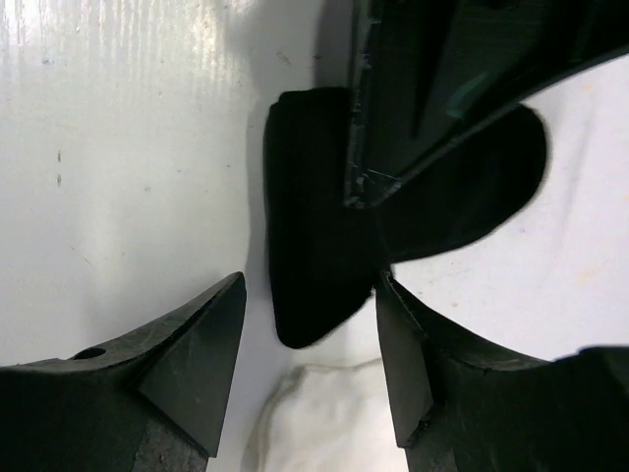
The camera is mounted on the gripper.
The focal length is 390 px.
the spot at pixel (373, 337) depth: 0.21 metres.
the spot at pixel (443, 387) depth: 0.07 metres.
the spot at pixel (382, 384) depth: 0.21 metres.
the spot at pixel (451, 292) depth: 0.23 metres.
the spot at pixel (464, 165) depth: 0.20 metres.
